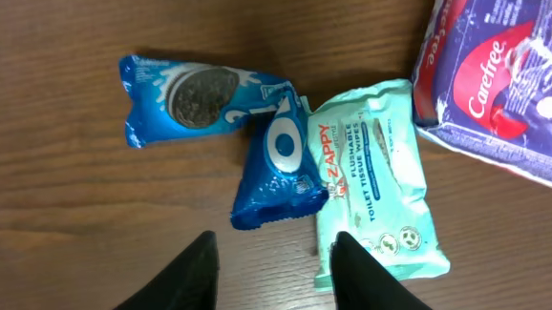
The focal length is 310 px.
Looking at this frame, should the TCP go left to align with the mint-green packet at pixel (362, 141)? No
How far away along the pointing direction is the blue snack bag at pixel (197, 99) from the gripper fingertips? (Unit: inches) 4.3
Give the two-axis move, ignoring depth, that centers the gripper on the blue snack bag at pixel (197, 99). (Unit: inches) Positive means right and up. -1.8, 0.4
How far ahead of your fingertips is the mint-green packet at pixel (362, 141), counting only the way the gripper faces? (Unit: inches) 4.0
